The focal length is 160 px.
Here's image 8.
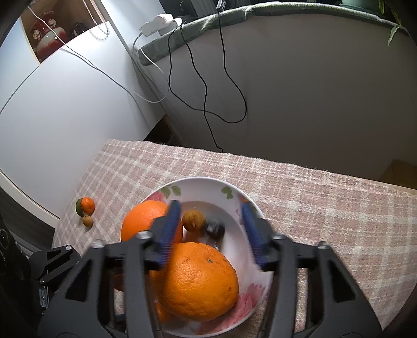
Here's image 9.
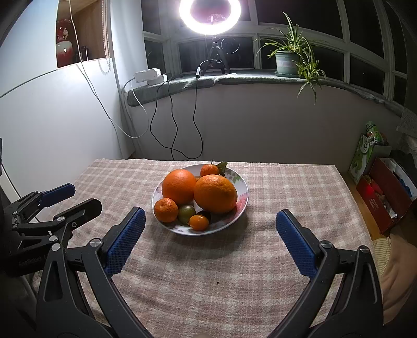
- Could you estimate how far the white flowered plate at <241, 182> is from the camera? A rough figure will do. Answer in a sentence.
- Seen from the camera, the white flowered plate at <241, 182> lies at a depth of 0.30 m.
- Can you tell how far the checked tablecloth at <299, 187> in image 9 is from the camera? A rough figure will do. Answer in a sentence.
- From where the picture was taken, the checked tablecloth at <299, 187> in image 9 is about 0.31 m away.
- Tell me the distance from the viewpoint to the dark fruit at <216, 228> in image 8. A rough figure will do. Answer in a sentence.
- As far as I can tell, the dark fruit at <216, 228> in image 8 is 0.15 m from the camera.
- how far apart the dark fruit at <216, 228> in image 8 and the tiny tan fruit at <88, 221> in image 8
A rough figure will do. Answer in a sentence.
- The direct distance between the dark fruit at <216, 228> in image 8 and the tiny tan fruit at <88, 221> in image 8 works out to 0.28 m.
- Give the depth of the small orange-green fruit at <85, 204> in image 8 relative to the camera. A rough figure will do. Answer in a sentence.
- In camera coordinates, the small orange-green fruit at <85, 204> in image 8 has a depth of 0.26 m.
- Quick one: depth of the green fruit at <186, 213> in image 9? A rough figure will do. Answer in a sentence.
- The green fruit at <186, 213> in image 9 lies at roughly 0.25 m from the camera.
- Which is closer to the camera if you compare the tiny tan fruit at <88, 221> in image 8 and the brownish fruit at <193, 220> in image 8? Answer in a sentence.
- Of the tiny tan fruit at <88, 221> in image 8 and the brownish fruit at <193, 220> in image 8, nearest the camera position is the brownish fruit.
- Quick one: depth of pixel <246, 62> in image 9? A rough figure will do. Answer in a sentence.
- Relative to the camera, pixel <246, 62> in image 9 sits at a depth of 1.12 m.
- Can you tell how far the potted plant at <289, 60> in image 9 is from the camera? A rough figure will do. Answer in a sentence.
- The scene depth at the potted plant at <289, 60> in image 9 is 0.48 m.
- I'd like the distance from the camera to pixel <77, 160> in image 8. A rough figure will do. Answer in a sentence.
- Pixel <77, 160> in image 8 appears at a camera distance of 0.40 m.
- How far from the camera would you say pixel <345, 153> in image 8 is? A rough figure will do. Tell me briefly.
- Pixel <345, 153> in image 8 is at a depth of 0.40 m.
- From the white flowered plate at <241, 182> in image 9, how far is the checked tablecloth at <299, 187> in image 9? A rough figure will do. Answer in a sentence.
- A straight line from the white flowered plate at <241, 182> in image 9 to the checked tablecloth at <299, 187> in image 9 would be 0.14 m long.
